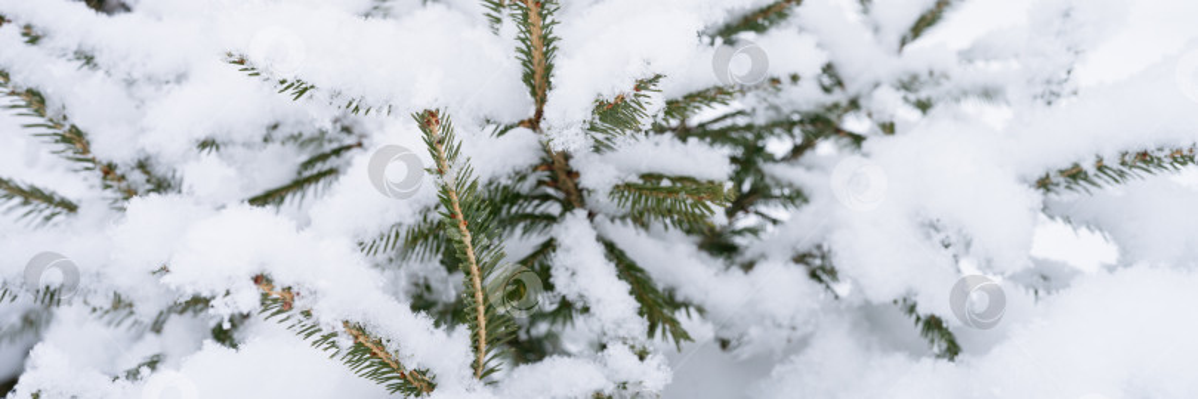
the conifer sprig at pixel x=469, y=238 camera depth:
30.6 cm
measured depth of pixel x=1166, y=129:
42.1 cm
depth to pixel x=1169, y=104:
43.1 cm
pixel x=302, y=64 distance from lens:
30.8 cm
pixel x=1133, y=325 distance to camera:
43.6 cm
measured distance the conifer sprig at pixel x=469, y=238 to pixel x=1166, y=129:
42.7 cm
